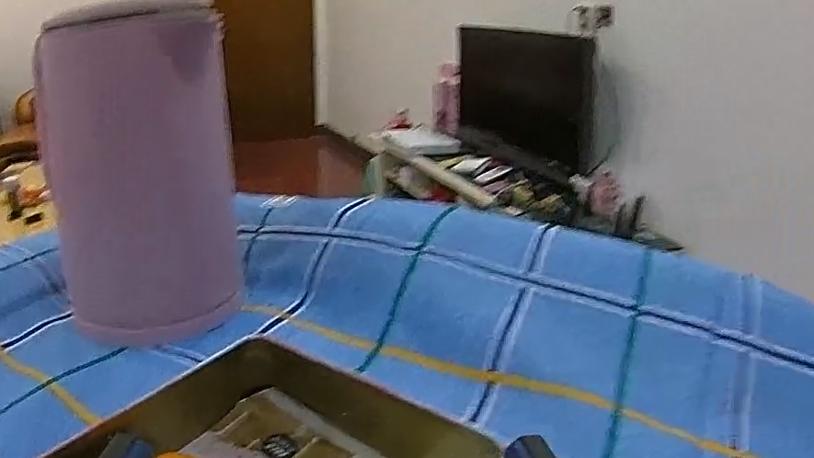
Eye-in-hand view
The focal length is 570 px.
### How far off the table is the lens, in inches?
Roughly 8.0 inches

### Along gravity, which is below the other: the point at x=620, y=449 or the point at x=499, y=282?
The point at x=620, y=449

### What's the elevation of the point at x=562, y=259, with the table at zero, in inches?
Roughly 1.8 inches

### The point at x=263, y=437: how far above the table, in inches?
Roughly 0.0 inches

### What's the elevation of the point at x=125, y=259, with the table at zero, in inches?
Roughly 2.2 inches

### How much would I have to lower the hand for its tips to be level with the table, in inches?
Roughly 4.3 inches

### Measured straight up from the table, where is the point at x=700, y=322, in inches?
Roughly 1.4 inches

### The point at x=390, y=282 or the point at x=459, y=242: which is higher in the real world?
The point at x=459, y=242

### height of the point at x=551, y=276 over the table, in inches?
Roughly 1.5 inches

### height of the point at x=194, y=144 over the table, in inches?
Roughly 4.8 inches

